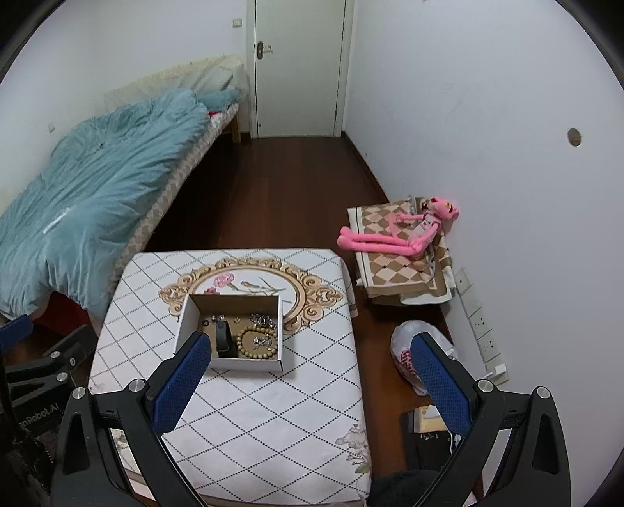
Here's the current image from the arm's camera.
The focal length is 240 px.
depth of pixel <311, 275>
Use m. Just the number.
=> 0.539
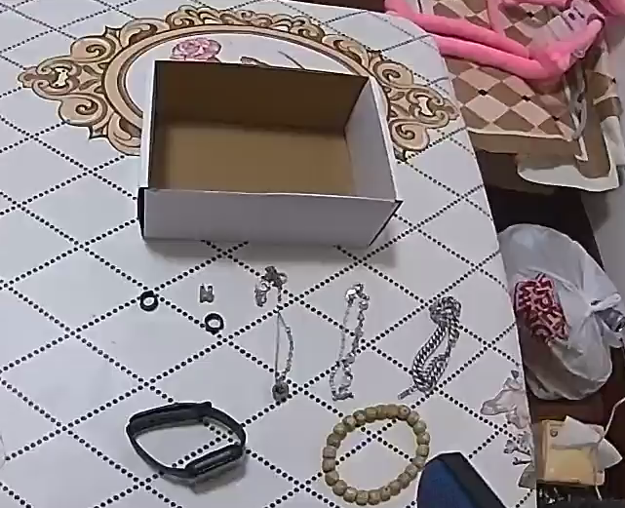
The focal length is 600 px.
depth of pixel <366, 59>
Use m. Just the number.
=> 0.587
